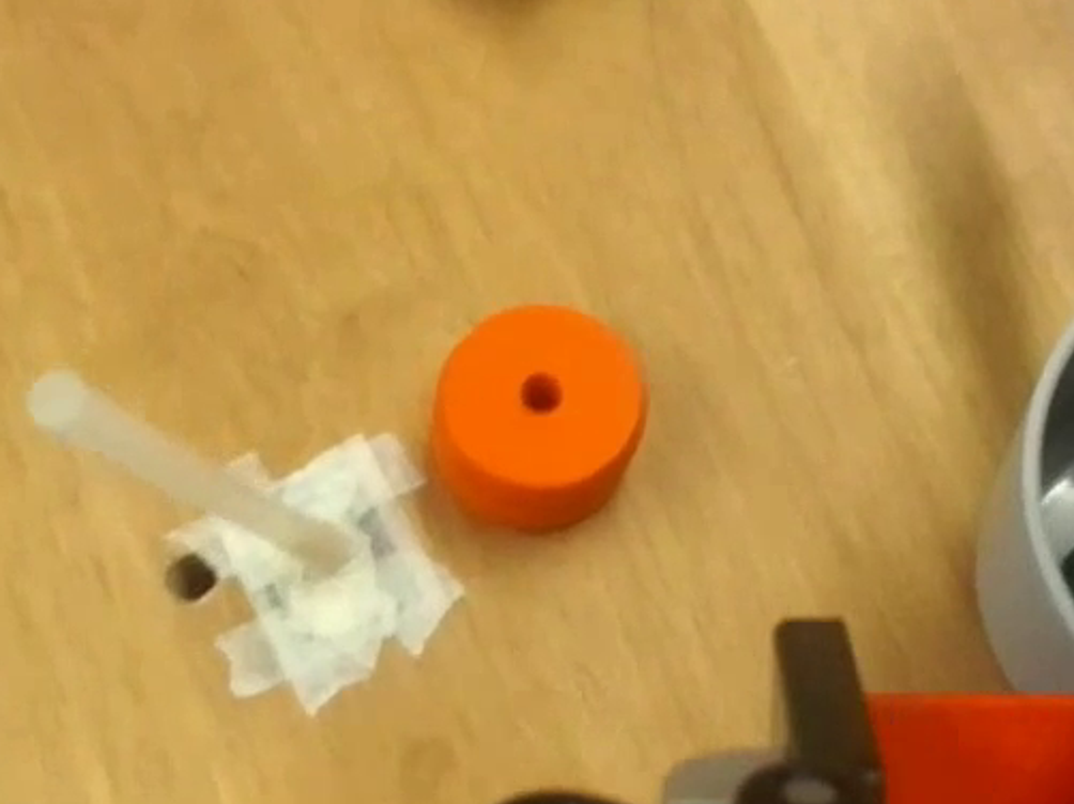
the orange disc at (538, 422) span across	1.4 inches.
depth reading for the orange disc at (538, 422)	10.8 inches.
